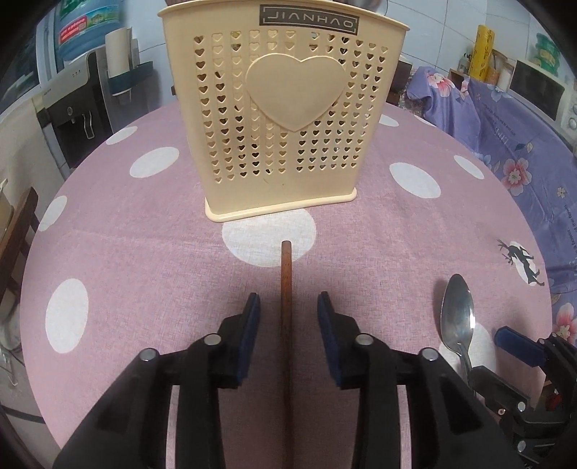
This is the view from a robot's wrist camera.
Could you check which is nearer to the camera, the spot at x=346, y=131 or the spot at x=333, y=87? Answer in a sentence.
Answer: The spot at x=333, y=87 is in front.
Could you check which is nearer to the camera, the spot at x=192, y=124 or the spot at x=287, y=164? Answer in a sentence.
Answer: The spot at x=192, y=124 is in front.
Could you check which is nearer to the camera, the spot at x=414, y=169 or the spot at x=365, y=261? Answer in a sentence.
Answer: The spot at x=365, y=261 is in front.
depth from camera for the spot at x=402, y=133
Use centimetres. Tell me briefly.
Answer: Estimated at 31.3 cm.
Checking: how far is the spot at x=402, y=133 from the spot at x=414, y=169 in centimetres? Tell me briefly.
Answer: Looks like 12.4 cm.
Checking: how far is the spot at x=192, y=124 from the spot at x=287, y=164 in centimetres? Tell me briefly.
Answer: About 7.0 cm apart.
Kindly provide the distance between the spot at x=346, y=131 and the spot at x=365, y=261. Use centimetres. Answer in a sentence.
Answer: It's about 9.3 cm.
